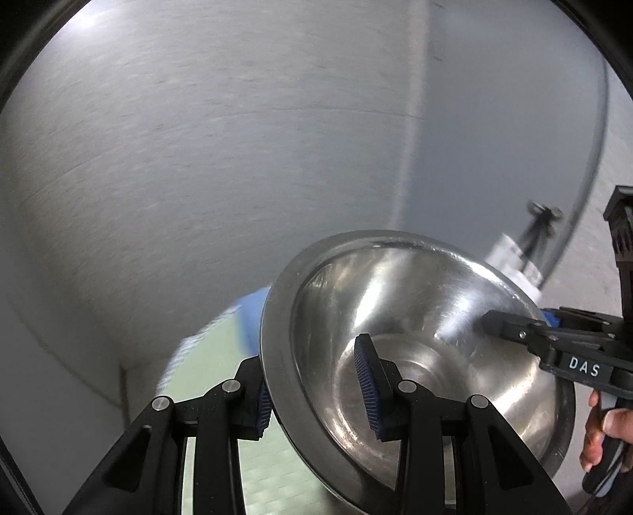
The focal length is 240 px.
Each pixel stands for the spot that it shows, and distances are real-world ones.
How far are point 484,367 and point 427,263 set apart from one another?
0.099m

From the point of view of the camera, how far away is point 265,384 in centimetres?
7.8

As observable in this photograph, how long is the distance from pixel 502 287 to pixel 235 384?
0.194 metres

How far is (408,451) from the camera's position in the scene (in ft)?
0.150

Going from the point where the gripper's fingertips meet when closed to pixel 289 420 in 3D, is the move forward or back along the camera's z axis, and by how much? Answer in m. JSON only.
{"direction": "back", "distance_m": 0.063}

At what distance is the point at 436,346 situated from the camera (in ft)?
0.560

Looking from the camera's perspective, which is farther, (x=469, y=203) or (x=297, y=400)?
(x=469, y=203)

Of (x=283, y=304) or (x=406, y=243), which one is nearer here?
(x=283, y=304)

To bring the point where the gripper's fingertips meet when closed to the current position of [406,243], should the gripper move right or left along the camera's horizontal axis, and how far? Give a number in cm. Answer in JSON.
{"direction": "right", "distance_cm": 6.1}

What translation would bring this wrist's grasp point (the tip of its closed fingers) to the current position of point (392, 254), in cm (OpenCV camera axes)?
(5.0, -4.6, 2.6)

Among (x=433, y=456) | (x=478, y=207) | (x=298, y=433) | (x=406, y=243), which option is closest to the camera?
(x=433, y=456)

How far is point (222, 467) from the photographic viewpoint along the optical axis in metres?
0.039

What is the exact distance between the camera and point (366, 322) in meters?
0.161

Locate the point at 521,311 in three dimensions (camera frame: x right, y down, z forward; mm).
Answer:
(164, 31, 144)

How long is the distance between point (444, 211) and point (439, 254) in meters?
1.024

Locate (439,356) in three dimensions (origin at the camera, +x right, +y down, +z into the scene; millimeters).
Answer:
(96, 66, 168)

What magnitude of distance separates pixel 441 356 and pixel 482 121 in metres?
0.974

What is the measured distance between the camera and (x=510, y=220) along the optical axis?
719 millimetres

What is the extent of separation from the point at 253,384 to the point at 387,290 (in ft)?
0.372

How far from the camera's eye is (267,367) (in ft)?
0.272

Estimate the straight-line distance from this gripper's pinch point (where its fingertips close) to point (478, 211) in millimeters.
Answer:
1030

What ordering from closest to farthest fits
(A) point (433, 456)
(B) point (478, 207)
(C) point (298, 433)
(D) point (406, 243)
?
(A) point (433, 456) → (C) point (298, 433) → (D) point (406, 243) → (B) point (478, 207)

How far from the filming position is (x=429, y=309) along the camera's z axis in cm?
17.0

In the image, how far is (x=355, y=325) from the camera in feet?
0.521

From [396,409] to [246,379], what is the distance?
0.172 feet

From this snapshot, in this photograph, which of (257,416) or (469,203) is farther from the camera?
(469,203)

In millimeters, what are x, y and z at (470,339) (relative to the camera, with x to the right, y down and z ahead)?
(123, 53, 163)
